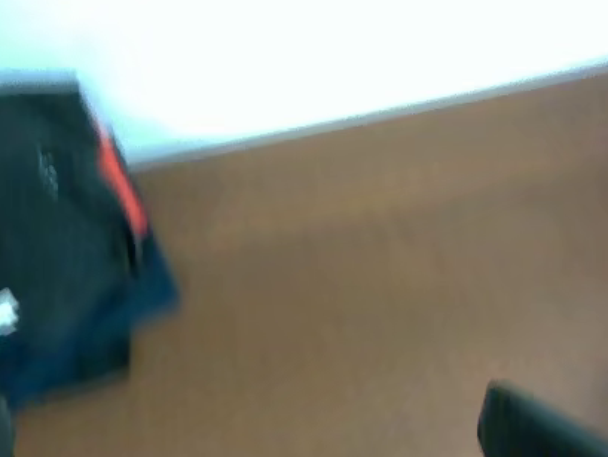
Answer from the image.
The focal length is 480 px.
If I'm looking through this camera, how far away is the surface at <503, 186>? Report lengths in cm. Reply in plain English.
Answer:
Measured from the camera, the surface at <503, 186> is 58.1 cm away.
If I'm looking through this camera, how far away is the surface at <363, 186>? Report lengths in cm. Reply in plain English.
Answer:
Measured from the camera, the surface at <363, 186> is 57.3 cm away.
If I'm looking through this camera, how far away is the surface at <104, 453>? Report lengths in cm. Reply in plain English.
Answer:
Measured from the camera, the surface at <104, 453> is 40.8 cm away.
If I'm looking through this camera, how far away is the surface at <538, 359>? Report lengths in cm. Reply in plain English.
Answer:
Measured from the camera, the surface at <538, 359> is 47.6 cm away.
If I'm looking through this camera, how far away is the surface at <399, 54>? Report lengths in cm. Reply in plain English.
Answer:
Measured from the camera, the surface at <399, 54> is 58.0 cm away.
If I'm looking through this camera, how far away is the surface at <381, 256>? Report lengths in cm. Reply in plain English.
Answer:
Measured from the camera, the surface at <381, 256> is 52.5 cm away.
